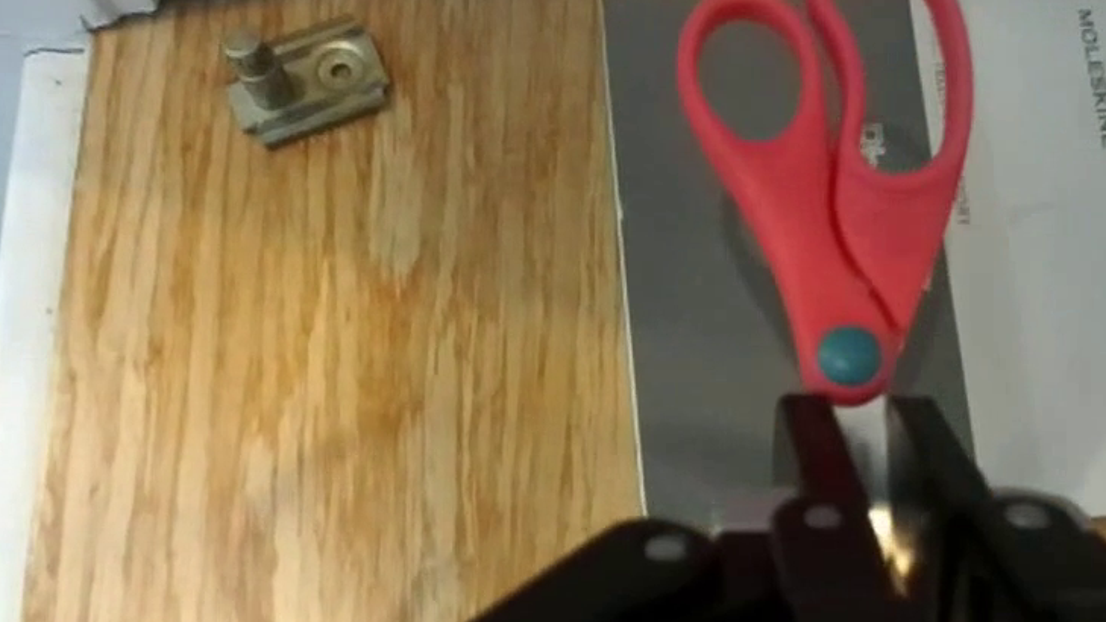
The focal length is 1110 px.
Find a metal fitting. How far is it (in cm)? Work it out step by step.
Position in the image: (308, 81)
Edges: (230, 95), (385, 69)
Apparent size = √((385 - 230)² + (95 - 69)²) = 157 px
Actual size ≈ 3.5 cm
Depth = focal length × actual size / apparent size = 1110 × 3.5 / 157 = 24.7 cm
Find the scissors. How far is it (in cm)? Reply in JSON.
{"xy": [782, 181], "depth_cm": 18.5}
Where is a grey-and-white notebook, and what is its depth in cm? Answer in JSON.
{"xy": [1096, 360], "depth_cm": 24.6}
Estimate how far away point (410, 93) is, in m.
0.257
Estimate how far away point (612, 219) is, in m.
0.251
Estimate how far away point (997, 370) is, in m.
0.243
